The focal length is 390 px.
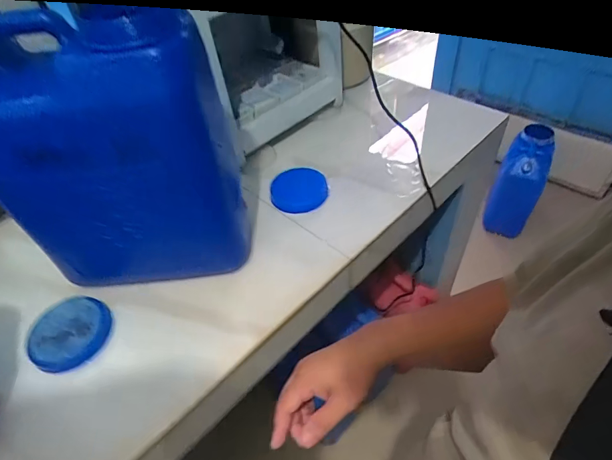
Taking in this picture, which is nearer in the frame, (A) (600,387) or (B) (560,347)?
(A) (600,387)

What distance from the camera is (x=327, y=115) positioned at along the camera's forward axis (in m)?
1.035

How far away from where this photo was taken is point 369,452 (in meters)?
1.582

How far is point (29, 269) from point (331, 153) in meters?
0.832

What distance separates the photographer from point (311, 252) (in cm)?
71.7

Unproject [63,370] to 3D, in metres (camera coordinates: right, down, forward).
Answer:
(-0.363, 0.210, 0.579)

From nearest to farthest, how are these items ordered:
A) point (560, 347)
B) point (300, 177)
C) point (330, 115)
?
point (560, 347), point (300, 177), point (330, 115)

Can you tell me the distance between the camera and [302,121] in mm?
974

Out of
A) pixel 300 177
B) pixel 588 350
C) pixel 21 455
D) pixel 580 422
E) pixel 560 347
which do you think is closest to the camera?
pixel 580 422

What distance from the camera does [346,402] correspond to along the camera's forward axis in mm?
425

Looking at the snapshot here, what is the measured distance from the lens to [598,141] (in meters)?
1.861

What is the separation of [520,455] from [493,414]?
44mm

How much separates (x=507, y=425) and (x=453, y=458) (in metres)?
0.116

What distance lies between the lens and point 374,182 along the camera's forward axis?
2.797 ft

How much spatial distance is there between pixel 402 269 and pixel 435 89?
1.129 m

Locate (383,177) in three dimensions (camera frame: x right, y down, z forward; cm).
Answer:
(17.2, -11.7, 85.9)

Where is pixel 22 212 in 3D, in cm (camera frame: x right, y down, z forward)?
(-40.5, -2.4, 55.3)

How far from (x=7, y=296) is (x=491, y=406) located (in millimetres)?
801

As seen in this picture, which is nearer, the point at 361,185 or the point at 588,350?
the point at 588,350

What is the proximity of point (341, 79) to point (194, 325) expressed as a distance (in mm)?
681

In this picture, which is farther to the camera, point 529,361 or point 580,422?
point 529,361

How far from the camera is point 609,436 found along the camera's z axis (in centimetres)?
18.5

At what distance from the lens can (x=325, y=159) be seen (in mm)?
1192
